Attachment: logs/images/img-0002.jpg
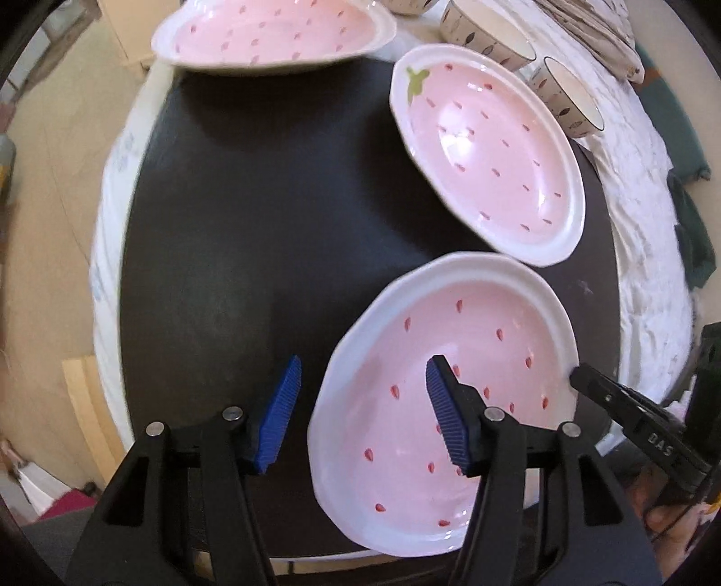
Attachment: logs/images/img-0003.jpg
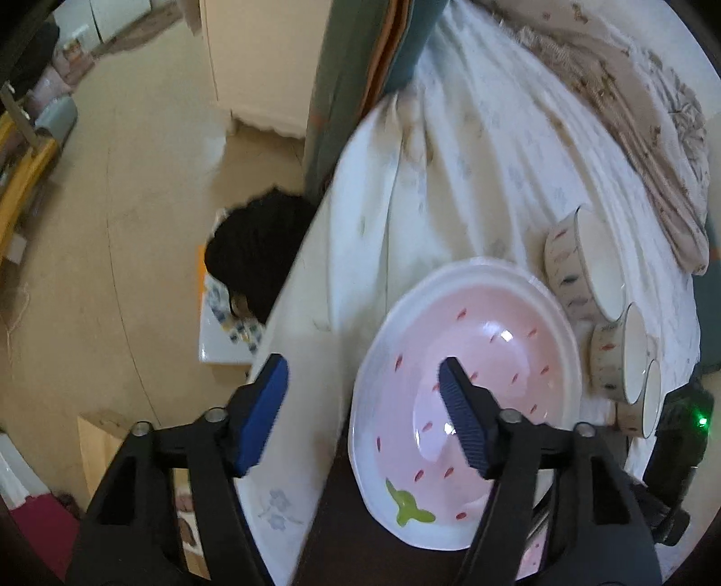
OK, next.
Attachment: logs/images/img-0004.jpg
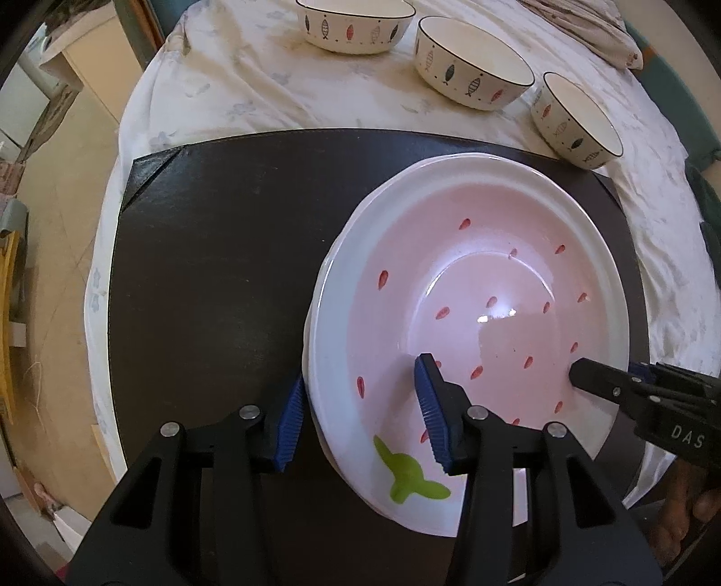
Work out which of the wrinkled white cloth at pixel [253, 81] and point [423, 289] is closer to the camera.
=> Point [423, 289] is nearer.
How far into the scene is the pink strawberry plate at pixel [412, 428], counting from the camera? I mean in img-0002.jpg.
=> Roughly 14.4 cm from the viewpoint.
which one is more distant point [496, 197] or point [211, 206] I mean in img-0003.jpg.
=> Point [211, 206] lies farther out.
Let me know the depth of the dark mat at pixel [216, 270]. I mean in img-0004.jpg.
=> 14.2 cm from the camera.
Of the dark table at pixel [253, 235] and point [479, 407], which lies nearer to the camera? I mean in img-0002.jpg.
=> Point [479, 407] is closer.
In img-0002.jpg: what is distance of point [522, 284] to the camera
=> I'd estimate 15.5 cm.
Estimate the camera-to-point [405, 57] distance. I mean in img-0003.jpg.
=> The depth is 17.0 cm.
